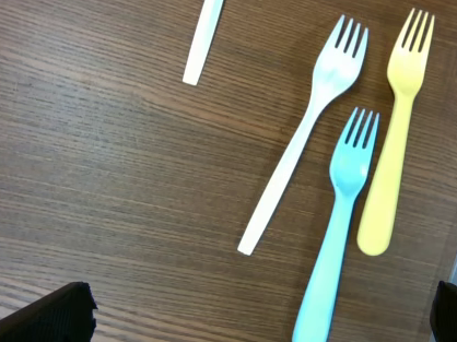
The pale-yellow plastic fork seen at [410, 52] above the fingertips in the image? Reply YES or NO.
YES.
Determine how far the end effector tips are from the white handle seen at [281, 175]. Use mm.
135 millimetres.
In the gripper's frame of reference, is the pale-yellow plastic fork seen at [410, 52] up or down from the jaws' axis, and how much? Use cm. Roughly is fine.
Up: 4 centimetres.
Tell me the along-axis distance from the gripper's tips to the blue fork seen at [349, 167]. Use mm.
136 millimetres.
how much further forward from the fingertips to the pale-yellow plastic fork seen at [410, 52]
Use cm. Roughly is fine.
17 centimetres.
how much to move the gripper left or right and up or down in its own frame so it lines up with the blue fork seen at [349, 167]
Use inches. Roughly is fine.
Right: 2 inches, down: 1 inch.
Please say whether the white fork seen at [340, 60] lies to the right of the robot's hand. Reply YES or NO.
YES.
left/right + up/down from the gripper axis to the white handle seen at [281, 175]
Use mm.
Right: 12 millimetres, down: 28 millimetres.
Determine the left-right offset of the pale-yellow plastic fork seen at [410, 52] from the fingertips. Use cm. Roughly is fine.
Right: 10 centimetres.
